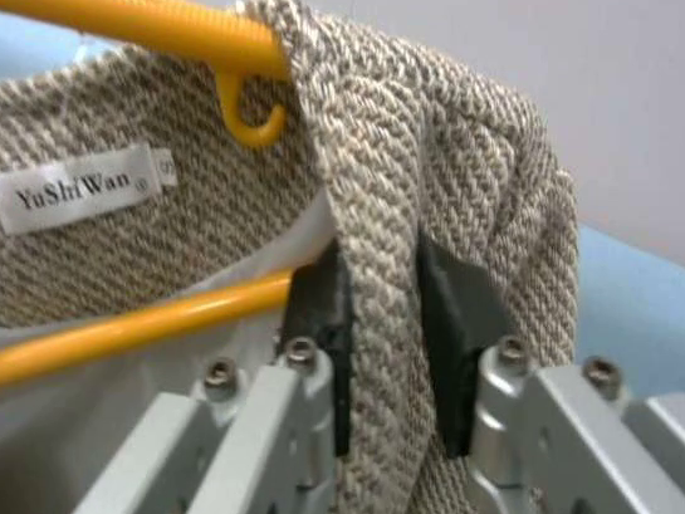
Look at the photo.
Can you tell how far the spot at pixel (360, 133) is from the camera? 12.4 cm.
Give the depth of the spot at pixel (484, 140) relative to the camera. 13.9 cm.
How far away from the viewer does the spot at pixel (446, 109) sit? 13.6 cm.
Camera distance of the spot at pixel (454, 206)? 14.1 cm.
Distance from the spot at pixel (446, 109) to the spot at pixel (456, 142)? 0.9 cm.
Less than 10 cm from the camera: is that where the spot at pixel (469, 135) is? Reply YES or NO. NO.
